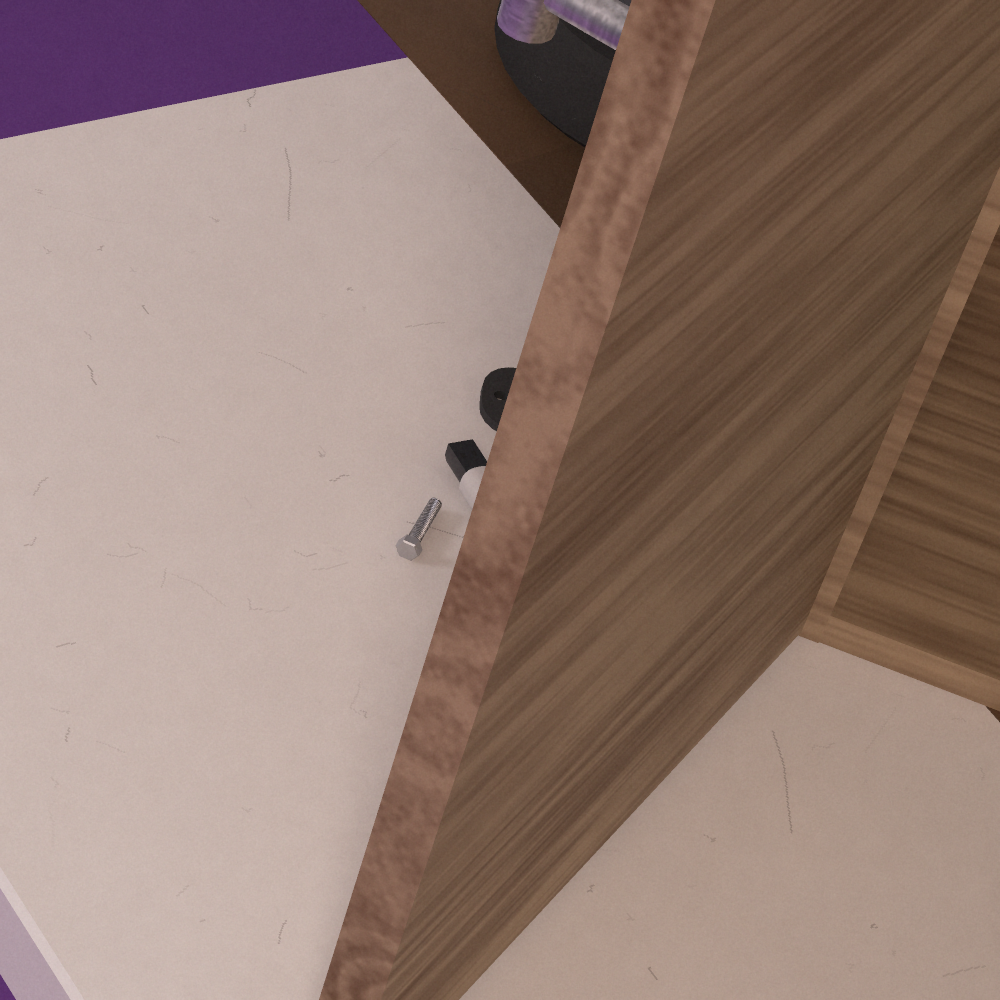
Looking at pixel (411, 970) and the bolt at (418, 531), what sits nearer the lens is pixel (411, 970).
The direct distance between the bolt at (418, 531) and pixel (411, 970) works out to 7.7 inches.
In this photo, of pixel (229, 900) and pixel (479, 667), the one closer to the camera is pixel (479, 667).
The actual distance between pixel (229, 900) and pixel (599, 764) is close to 3.8 inches.
